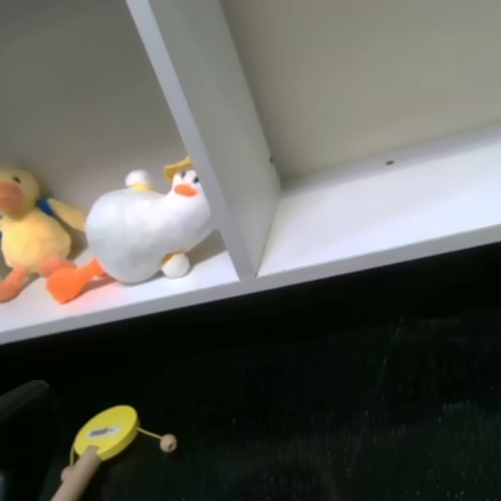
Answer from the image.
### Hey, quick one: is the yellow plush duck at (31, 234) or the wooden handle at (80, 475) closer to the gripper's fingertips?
wooden handle

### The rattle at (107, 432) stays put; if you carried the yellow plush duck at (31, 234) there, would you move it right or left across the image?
right

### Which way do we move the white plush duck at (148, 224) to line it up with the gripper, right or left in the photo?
right

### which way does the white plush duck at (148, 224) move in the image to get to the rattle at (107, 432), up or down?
down

